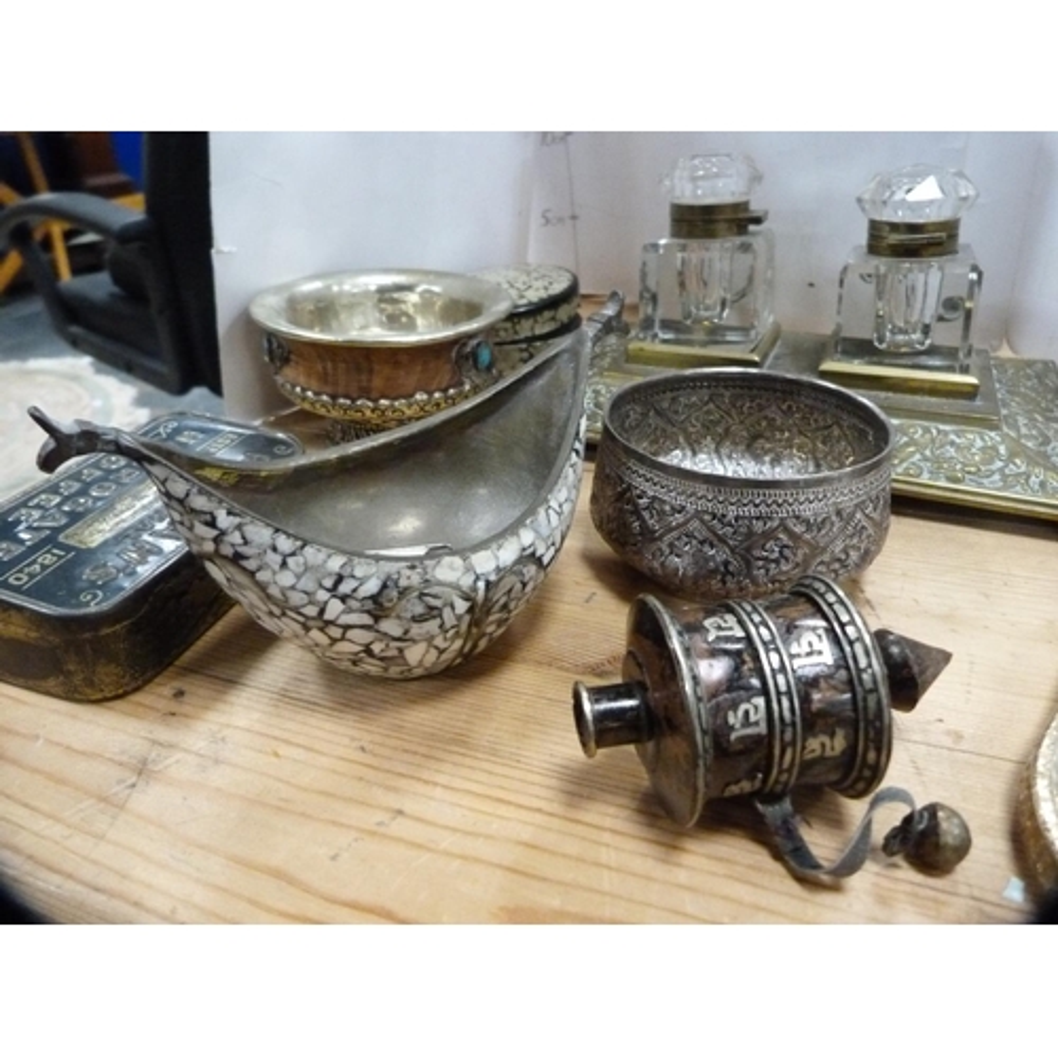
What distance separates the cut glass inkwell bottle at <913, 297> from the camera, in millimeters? 657 millimeters
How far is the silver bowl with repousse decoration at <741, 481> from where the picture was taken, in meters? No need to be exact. 0.49 meters
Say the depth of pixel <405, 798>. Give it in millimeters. 460 millimeters
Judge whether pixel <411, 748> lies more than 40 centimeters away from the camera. Yes
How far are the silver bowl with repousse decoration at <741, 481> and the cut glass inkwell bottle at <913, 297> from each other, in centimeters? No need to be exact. 22 centimeters
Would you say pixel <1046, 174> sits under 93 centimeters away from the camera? Yes
